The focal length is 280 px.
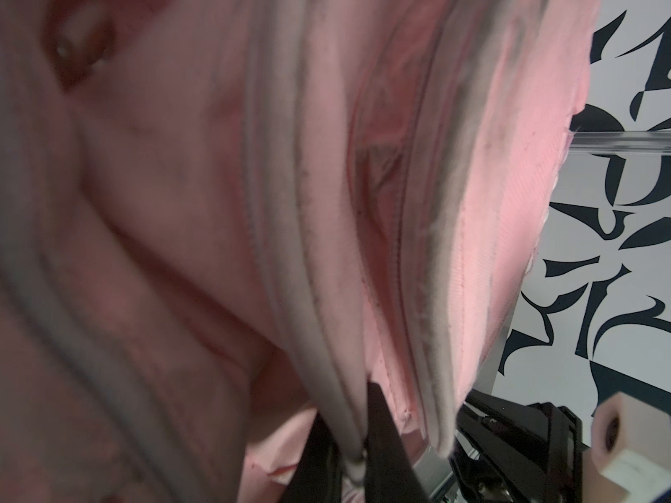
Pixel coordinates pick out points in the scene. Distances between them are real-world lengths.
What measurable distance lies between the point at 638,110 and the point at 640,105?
0.013m

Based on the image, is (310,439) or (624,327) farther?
(624,327)

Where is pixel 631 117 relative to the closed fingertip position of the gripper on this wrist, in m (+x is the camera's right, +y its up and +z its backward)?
(0.630, 0.316, -0.465)

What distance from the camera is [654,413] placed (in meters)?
0.133

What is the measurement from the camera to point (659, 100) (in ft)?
1.644

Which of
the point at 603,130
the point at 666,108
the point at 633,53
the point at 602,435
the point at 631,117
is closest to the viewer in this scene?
the point at 602,435

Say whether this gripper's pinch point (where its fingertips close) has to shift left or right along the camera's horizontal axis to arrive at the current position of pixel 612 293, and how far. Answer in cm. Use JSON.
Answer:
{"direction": "right", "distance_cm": 61.6}

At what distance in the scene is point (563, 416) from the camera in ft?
0.626

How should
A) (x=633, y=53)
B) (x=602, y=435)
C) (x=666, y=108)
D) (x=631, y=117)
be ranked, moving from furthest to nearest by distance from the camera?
(x=631, y=117)
(x=666, y=108)
(x=633, y=53)
(x=602, y=435)

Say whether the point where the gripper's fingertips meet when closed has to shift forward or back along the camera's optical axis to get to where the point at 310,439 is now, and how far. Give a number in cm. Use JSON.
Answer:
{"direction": "back", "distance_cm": 2.5}

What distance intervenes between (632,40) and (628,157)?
1.010 feet

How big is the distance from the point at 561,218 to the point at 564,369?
338mm

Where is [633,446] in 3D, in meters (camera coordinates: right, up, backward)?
(0.140, -0.086, -0.128)

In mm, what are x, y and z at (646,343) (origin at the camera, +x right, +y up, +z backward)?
(645, -179, -557)

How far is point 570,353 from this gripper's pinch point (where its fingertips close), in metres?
0.786

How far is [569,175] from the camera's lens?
2.226ft

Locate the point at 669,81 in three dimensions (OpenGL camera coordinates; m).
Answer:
(0.594, 0.282, -0.459)

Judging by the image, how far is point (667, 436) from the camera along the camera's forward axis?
0.125 meters

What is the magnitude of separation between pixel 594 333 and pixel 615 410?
642 mm

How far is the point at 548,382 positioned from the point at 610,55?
64.3 centimetres

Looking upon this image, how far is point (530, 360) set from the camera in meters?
0.684

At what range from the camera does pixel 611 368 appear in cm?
58.6

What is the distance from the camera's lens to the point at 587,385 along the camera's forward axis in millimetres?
608

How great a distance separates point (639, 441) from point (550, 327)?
0.664m

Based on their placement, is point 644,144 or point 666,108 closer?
point 666,108

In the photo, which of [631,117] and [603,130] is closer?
[631,117]

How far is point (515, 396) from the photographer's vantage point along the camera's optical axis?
2.271ft
